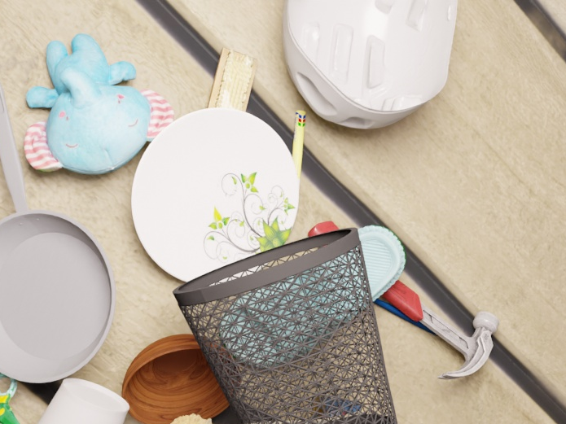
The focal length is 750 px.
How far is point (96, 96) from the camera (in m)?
0.842
